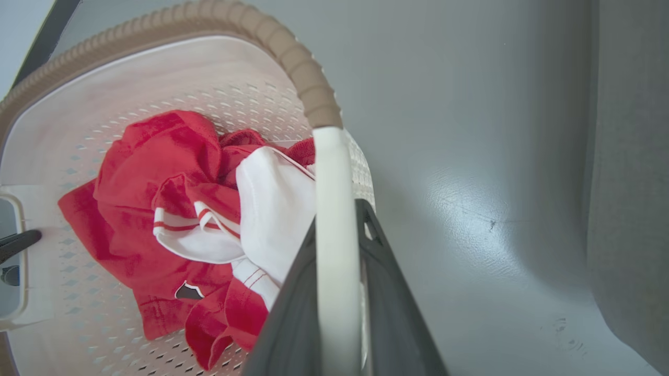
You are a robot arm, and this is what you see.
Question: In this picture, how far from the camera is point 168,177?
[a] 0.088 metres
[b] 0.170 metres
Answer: [b]

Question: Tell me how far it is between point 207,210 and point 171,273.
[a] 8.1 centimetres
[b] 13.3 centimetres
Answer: [a]

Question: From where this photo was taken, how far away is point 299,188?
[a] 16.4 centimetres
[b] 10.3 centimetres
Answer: [a]

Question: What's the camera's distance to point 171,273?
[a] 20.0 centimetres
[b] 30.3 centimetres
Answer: [a]

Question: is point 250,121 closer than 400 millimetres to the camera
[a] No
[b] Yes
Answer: [b]

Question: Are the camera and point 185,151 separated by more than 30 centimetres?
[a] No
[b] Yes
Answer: [a]

